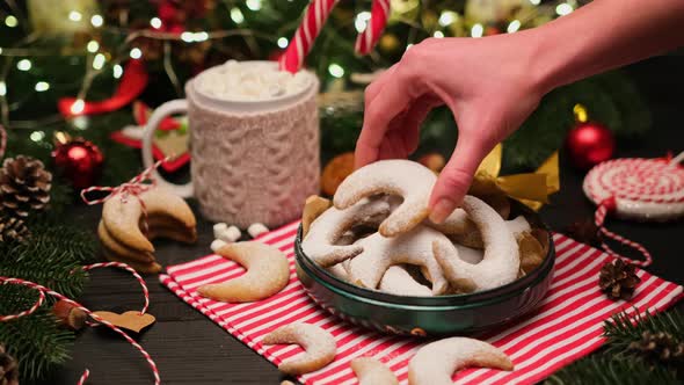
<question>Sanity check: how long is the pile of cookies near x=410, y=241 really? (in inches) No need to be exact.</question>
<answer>6 inches</answer>
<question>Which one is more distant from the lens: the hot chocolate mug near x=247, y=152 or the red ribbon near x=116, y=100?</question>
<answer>the red ribbon</answer>
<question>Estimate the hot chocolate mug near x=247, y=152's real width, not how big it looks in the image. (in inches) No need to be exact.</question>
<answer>5 inches</answer>
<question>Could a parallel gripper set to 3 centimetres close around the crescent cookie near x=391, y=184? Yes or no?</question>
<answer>no</answer>
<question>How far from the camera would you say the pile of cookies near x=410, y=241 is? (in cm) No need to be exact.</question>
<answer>83 centimetres</answer>
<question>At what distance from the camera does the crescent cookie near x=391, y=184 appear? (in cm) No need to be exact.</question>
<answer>85 centimetres</answer>
